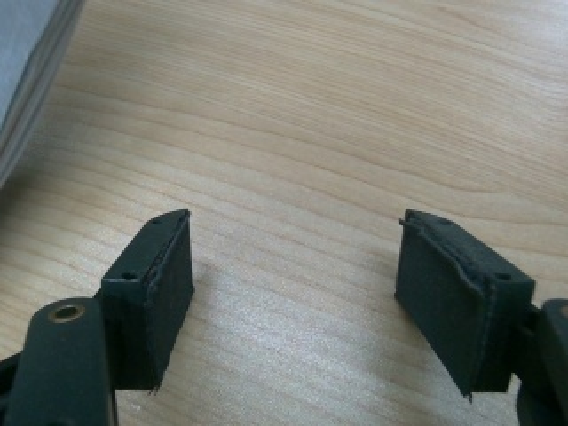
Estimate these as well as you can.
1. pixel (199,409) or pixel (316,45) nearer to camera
pixel (199,409)
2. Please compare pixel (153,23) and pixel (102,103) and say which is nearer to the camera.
pixel (102,103)
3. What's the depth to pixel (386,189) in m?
0.126 metres
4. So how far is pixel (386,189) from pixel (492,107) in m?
0.057 metres
